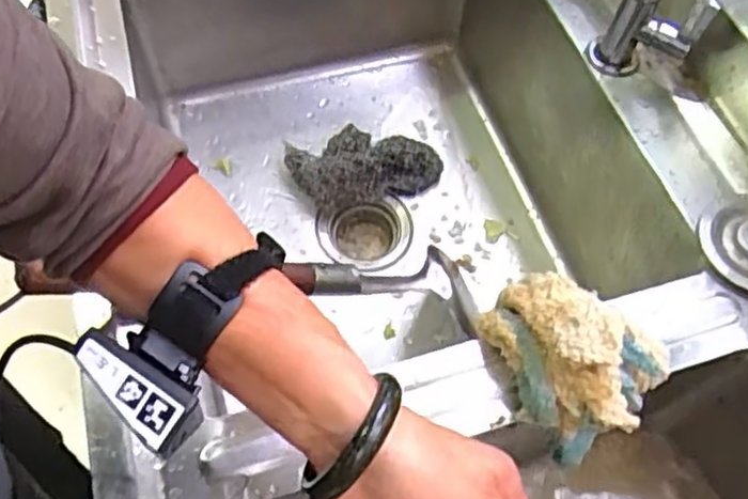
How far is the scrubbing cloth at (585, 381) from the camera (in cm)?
48.6
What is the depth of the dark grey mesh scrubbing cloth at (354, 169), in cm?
88.8
